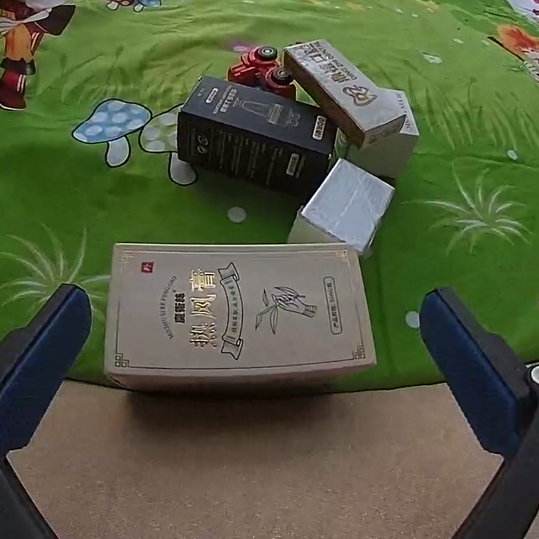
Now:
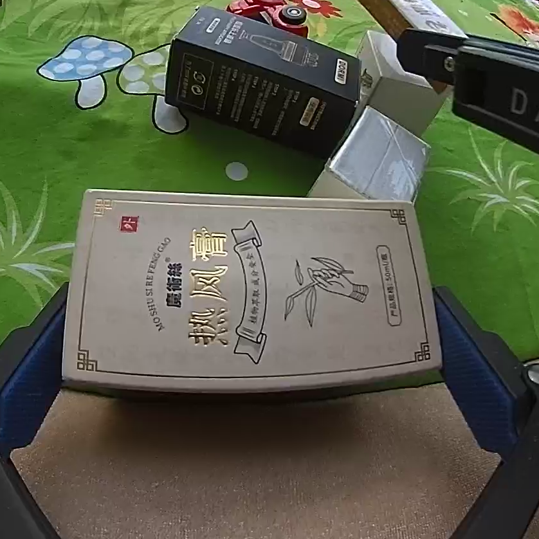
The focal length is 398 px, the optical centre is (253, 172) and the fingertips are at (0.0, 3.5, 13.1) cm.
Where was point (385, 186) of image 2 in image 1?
[348, 227]
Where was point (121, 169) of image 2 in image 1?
[144, 216]
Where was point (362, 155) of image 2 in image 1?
[329, 203]
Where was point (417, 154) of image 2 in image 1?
[380, 196]
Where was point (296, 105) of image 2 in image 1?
[281, 159]
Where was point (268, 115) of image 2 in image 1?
[260, 167]
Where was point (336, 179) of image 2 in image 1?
[306, 223]
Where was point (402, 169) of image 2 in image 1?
[364, 211]
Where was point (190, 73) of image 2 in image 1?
[195, 137]
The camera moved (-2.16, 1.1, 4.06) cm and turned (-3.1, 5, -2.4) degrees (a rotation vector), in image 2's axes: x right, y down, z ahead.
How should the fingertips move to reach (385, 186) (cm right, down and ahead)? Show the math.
Same point in image 1: (348, 227)
Lens distortion: small
Without the rotation = (348, 227) rotated by (3.1, -5, 2.4) degrees = (310, 208)
Shift in x = 310 - 385 = -75 px
Pixels from centre = 310 - 253 = 57 px
Depth = (focal length * move right - pixels from centre * move ahead) / shift = (398 * (-2.16) - 57 * 4.06) / (-75) = (-859.68 - 231.42) / (-75) = -1091.1 / (-75) = 14.5 cm
Right of the camera ≈ 5.0 cm
Down from the camera ≈ 0.5 cm
From the fingertips = (right, down, depth) - fingertips = (5.0, 0.5, 14.5) - (0.0, 3.5, 13.1) = (5.0, -3.0, 1.4) cm
Between the fingers? no
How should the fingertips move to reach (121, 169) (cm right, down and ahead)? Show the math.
Same point in image 1: (144, 216)
Lens distortion: small
Without the rotation = (144, 216) rotated by (3.1, -5, 2.4) degrees = (105, 190)
Shift in y = 190 - 169 = 21 px
Pixels from centre = 190 - 172 = 18 px
Depth = (focal length * move down - pixels from centre * move ahead) / shift = (398 * 1.1 - 18 * 4.06) / 21 = (437.8 - 73.08) / 21 = 364.72 / 21 = 17.4 cm
Right of the camera ≈ -6.0 cm
Down from the camera ≈ -0.1 cm
From the fingertips = (right, down, depth) - fingertips = (-6.0, -0.1, 17.4) - (0.0, 3.5, 13.1) = (-6.0, -3.6, 4.3) cm
Between the fingers? no
